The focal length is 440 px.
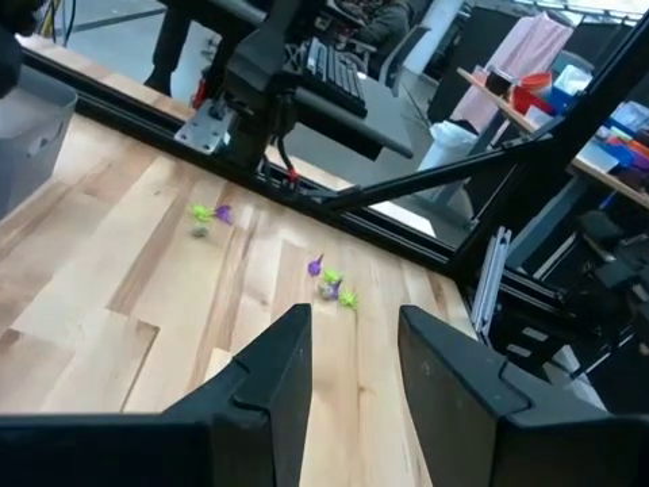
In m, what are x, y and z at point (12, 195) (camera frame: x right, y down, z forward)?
(-0.247, -0.038, 0.340)

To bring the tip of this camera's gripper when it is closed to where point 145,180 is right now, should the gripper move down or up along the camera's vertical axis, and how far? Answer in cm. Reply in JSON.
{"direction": "up", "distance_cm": 8.9}

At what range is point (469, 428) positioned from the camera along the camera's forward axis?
0.07 m

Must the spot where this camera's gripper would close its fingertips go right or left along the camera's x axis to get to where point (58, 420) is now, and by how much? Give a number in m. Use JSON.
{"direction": "left", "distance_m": 0.030}

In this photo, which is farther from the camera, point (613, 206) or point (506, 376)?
point (613, 206)

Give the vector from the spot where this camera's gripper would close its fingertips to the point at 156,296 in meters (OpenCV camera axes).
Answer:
(-0.147, 0.024, 0.247)

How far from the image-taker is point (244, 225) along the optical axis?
0.50 metres

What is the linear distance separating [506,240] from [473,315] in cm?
11.5

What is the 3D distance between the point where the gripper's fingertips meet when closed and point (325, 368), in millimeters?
290

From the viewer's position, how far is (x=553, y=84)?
2376 millimetres

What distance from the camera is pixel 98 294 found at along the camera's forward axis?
0.33m

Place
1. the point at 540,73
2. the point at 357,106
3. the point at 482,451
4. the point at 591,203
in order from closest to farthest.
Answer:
the point at 482,451 → the point at 357,106 → the point at 591,203 → the point at 540,73

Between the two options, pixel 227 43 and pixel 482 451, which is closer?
pixel 482 451

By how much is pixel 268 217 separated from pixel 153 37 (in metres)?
3.67

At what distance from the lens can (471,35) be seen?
174.08 inches

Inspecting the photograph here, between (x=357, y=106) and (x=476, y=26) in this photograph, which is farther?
(x=476, y=26)

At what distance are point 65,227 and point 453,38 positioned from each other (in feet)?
16.85

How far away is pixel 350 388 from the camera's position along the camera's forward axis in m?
0.38

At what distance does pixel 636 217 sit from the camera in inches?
84.98

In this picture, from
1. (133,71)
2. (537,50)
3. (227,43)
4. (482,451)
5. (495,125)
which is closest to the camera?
(482,451)

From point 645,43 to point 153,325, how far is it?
0.57 m

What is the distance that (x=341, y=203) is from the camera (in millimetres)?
592

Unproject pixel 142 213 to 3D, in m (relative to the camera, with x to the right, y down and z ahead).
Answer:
(-0.182, -0.030, 0.434)

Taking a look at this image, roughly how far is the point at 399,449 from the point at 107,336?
242mm

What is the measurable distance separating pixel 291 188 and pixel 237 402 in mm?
539

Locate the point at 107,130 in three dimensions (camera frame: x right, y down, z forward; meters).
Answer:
(-0.262, -0.136, 0.521)

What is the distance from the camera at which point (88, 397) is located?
267 mm
